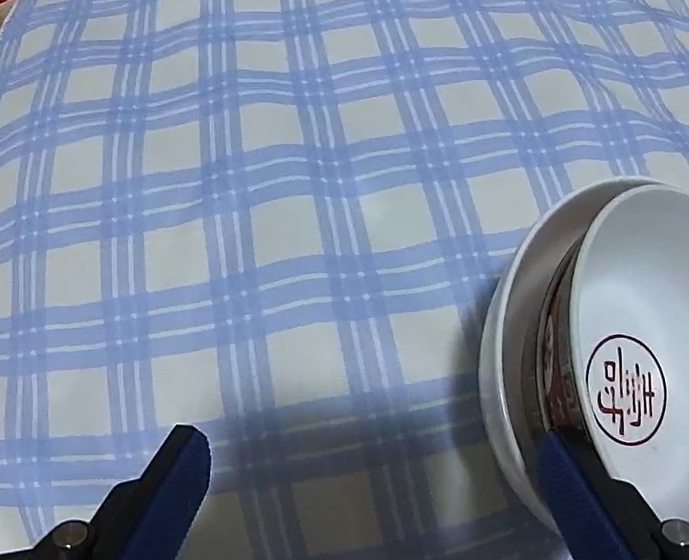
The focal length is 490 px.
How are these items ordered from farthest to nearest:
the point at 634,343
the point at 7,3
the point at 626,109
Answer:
1. the point at 7,3
2. the point at 626,109
3. the point at 634,343

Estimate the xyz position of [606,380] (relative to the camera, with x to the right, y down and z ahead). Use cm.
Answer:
(9.0, 3.4, 15.0)

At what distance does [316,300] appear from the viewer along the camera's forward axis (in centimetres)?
19.6

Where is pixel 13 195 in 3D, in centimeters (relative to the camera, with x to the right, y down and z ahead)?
(-17.2, -4.5, 21.2)

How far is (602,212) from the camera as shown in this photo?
120mm

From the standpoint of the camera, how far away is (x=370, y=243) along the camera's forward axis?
206 mm

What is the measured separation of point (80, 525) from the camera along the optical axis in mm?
71

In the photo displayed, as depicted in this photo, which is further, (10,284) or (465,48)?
(465,48)

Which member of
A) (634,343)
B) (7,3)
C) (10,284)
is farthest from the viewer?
(7,3)

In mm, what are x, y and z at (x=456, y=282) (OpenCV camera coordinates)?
(46, 1, 198)

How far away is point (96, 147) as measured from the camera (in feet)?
0.729

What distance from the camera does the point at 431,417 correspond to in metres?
0.178

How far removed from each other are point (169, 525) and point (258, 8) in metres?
0.281

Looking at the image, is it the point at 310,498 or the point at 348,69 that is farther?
the point at 348,69

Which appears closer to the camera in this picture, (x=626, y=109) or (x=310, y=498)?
(x=310, y=498)

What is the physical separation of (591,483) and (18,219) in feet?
0.843

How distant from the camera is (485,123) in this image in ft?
0.747

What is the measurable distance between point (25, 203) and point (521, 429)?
0.791 ft

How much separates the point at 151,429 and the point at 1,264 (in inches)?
4.53

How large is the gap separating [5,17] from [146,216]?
248 millimetres

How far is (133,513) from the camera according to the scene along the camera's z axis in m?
0.077

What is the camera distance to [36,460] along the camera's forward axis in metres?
0.166

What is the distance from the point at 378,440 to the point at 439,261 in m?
0.077
